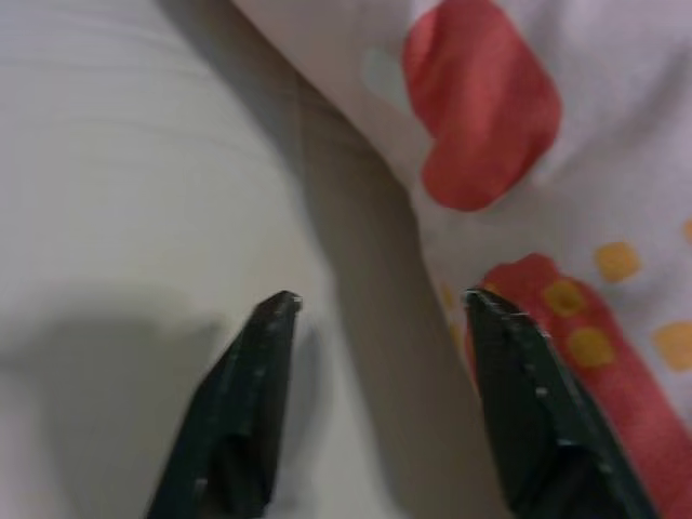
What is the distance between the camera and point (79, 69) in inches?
10.35

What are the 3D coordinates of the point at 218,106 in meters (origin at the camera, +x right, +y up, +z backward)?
(-0.080, 0.094, -0.269)

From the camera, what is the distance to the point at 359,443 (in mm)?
203

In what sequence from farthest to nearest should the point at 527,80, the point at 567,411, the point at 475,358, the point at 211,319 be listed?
the point at 211,319, the point at 527,80, the point at 475,358, the point at 567,411

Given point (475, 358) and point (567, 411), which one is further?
point (475, 358)

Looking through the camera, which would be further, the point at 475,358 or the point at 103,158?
the point at 103,158

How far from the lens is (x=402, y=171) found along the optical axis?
0.19m

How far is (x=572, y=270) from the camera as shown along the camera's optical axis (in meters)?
0.12

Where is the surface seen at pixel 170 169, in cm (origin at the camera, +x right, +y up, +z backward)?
(-9.9, 5.1, -24.4)

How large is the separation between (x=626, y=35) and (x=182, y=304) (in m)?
0.20

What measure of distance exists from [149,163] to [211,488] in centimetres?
21.7

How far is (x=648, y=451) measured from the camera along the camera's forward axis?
102 mm

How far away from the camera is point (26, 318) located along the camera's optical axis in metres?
0.20

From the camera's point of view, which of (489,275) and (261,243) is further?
(261,243)

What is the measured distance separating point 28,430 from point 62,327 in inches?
1.68

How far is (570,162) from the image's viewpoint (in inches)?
4.96

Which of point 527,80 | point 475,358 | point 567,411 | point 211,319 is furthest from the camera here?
point 211,319

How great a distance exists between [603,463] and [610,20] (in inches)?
4.66

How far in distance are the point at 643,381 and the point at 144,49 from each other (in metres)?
0.31

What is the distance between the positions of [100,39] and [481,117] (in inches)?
10.10

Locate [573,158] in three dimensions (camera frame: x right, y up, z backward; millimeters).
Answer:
(62, 29, -125)

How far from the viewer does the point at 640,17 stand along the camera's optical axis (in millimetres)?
122

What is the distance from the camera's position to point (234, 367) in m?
0.08
